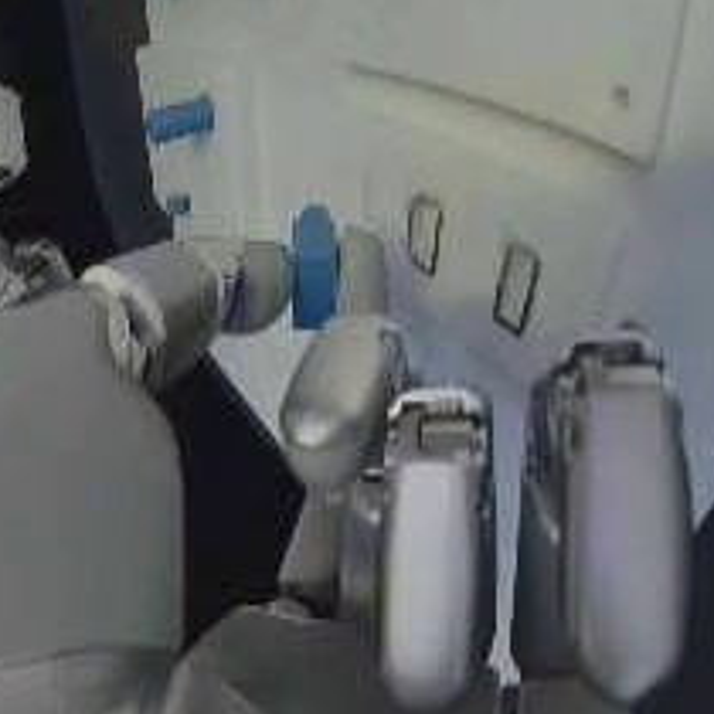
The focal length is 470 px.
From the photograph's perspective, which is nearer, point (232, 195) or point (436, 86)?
point (436, 86)

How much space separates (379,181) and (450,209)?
0.099 ft

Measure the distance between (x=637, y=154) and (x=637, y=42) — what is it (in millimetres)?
20

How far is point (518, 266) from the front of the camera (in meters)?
0.13

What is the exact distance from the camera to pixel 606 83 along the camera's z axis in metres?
0.10

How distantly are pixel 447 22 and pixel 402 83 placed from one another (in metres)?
0.02

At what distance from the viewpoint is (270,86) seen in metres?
0.18

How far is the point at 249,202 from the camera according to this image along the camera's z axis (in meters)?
0.23

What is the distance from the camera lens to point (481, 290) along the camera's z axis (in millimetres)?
142

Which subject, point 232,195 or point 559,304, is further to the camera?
point 232,195

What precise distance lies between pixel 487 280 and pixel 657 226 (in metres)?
0.05

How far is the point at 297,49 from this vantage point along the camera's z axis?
16.4 centimetres

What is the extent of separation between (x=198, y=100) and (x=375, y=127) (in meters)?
0.12

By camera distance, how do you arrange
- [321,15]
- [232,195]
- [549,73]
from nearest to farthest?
1. [549,73]
2. [321,15]
3. [232,195]

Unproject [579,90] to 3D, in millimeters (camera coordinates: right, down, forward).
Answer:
(56, -50, 100)

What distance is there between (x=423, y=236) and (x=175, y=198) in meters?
0.19

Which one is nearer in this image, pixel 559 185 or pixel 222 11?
pixel 559 185

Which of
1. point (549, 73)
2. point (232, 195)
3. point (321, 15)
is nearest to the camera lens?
point (549, 73)

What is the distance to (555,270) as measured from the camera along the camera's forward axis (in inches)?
4.79

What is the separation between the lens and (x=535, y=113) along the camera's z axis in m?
0.11

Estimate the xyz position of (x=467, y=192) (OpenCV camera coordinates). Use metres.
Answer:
(0.034, -0.039, 0.134)

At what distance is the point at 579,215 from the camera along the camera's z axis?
0.11m

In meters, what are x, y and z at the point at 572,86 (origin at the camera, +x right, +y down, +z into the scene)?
(0.054, -0.051, 0.100)
